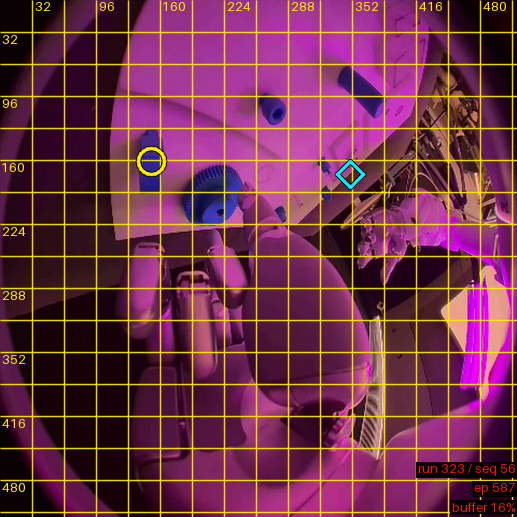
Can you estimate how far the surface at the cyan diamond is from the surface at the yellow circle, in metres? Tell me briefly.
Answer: They're about 0.388m apart.
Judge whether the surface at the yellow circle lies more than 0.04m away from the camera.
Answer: yes
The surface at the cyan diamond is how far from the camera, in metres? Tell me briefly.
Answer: About 0.287m.
